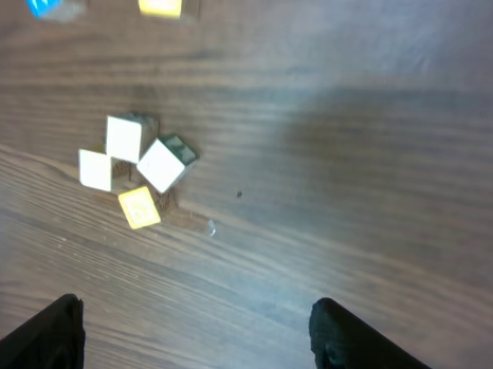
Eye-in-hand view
- Without touching the camera, which way should the small yellow cube at pixel (x=137, y=201) be moved sideways so that it's centred horizontally in the frame?
= right
- Tell me: right or left, which direction moves the gripper away from the white cube at pixel (x=169, y=159)?
= right
